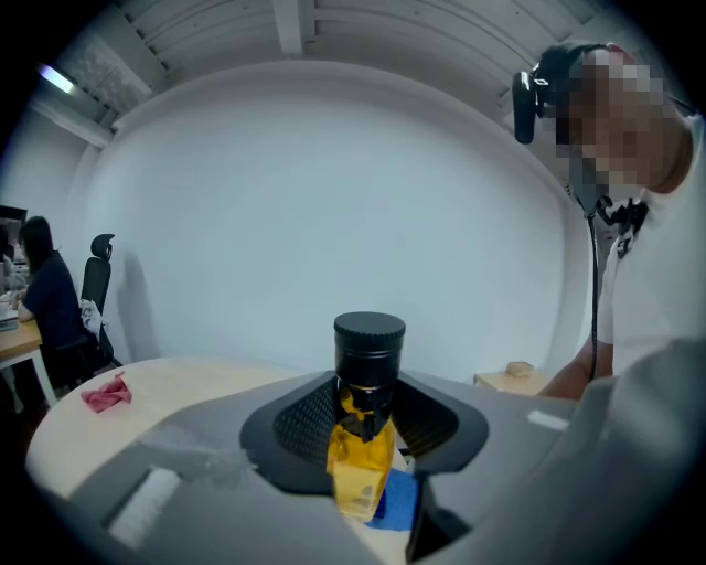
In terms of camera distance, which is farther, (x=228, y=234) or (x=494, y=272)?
(x=494, y=272)

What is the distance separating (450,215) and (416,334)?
25.89 inches

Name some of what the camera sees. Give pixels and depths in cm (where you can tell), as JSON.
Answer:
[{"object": "black cap", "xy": [370, 343], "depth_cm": 8.0}, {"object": "yellow bottle", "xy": [363, 464]}]

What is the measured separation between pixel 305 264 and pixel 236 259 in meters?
0.344

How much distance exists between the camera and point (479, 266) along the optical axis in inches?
32.26

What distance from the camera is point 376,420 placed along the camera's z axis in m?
0.089

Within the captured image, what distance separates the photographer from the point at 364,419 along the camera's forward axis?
0.290ft

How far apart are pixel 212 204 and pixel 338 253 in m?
0.721

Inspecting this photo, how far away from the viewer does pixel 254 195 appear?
26.75 inches

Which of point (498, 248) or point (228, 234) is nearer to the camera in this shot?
point (228, 234)

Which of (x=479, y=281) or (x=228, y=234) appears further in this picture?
(x=479, y=281)

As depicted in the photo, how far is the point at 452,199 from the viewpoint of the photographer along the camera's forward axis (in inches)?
30.54

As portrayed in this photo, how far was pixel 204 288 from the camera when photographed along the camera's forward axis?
684 mm

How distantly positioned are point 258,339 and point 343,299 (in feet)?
1.541

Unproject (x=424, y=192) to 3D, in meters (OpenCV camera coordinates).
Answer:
(0.353, -0.472, 0.758)

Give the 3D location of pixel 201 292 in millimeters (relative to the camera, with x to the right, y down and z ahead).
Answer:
(-801, 46, 683)

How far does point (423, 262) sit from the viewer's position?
784mm

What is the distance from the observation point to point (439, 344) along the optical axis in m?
0.831
